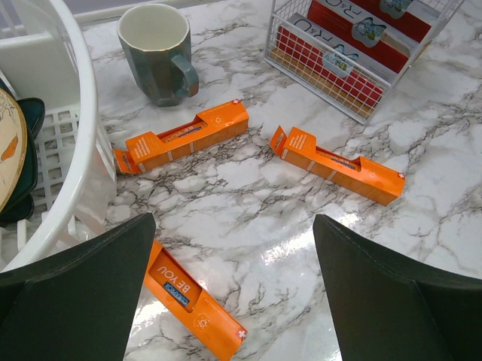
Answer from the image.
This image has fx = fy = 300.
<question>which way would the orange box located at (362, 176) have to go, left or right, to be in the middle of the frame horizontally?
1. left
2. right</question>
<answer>1.</answer>
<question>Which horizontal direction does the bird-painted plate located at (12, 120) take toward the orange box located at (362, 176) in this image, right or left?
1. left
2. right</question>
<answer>2.</answer>
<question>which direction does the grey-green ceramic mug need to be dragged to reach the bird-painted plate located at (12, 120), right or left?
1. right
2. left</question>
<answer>2.</answer>
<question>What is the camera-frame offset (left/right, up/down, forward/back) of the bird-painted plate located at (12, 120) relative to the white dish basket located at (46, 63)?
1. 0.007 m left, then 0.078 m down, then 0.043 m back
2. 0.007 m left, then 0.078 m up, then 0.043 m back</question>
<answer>1.</answer>
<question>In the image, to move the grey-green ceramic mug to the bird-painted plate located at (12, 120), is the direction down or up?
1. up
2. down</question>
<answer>2.</answer>
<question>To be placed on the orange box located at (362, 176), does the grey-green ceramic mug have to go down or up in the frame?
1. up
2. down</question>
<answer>2.</answer>
